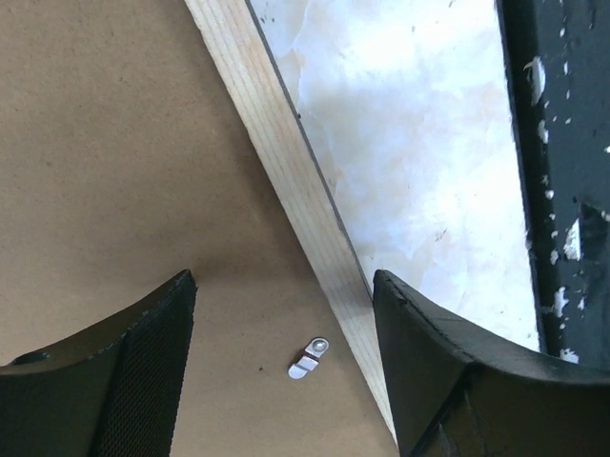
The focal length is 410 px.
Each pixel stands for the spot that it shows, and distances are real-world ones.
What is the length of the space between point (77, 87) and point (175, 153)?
3.5cm

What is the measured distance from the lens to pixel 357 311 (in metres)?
0.169

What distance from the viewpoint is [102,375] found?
6.9 centimetres

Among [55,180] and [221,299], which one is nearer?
[55,180]

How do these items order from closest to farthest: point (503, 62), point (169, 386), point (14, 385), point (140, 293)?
point (14, 385) < point (169, 386) < point (503, 62) < point (140, 293)

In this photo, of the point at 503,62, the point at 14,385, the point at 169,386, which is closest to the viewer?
the point at 14,385

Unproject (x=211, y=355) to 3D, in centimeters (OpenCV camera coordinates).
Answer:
(-4.0, 5.5, 17.5)

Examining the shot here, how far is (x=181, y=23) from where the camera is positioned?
12.1 cm

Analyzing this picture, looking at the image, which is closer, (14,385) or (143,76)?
(14,385)

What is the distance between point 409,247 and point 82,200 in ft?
0.399

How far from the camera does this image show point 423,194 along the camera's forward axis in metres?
0.153

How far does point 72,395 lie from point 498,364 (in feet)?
0.224

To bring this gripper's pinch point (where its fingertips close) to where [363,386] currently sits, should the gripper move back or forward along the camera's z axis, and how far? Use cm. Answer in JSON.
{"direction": "forward", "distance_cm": 3.9}

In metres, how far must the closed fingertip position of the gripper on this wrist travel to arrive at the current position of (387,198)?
0.048

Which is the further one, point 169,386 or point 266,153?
point 266,153

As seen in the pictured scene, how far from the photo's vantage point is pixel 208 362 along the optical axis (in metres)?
0.177

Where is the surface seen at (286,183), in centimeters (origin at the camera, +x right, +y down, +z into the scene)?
(-0.7, -1.6, 14.3)

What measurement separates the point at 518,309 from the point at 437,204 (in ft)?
0.210

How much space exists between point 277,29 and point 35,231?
111 millimetres

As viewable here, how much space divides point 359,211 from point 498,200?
0.169 ft

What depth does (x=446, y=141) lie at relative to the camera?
0.145 m

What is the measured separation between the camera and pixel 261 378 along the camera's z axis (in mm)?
183

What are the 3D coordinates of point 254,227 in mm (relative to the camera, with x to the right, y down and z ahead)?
(-19, -1, 149)

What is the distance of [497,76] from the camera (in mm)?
136

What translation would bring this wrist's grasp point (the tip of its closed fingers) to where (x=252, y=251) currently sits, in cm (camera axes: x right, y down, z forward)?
(-1.2, -1.1, 0.4)

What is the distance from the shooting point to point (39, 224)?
143mm

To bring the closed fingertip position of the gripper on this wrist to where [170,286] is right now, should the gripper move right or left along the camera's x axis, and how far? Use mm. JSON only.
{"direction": "left", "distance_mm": 34}
